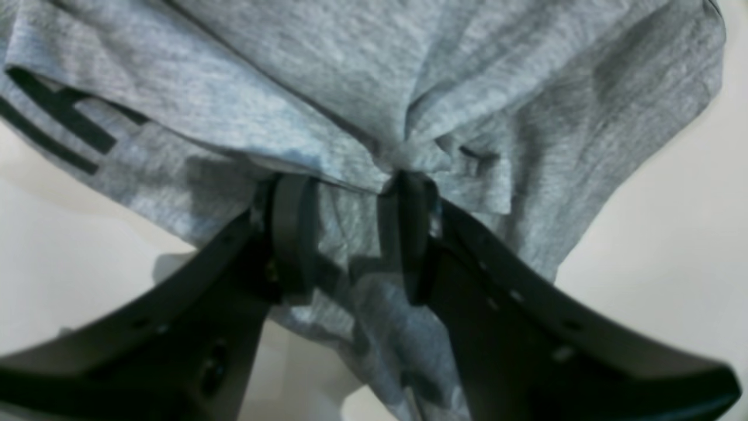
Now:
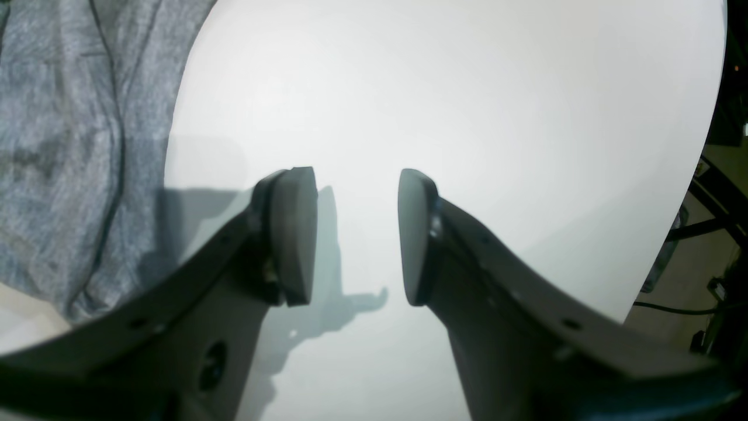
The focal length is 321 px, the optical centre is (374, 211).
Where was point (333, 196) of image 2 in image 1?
hidden
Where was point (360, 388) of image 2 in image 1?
out of view
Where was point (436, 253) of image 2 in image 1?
on the gripper
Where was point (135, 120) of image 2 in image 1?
hidden
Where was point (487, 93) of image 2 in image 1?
[731, 205]
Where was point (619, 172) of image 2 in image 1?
out of view
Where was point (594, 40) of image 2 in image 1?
out of view
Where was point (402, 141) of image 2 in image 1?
[605, 253]
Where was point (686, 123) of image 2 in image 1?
out of view
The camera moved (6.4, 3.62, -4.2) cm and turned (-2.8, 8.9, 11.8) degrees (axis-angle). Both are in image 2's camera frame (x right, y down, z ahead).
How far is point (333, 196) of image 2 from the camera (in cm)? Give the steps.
Same point in image 1: hidden, so can't triangulate
Depth by eye ~ 19.3 cm
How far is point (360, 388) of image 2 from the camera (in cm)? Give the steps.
Same point in image 1: out of view, so can't triangulate
Depth by eye ~ 23.6 cm
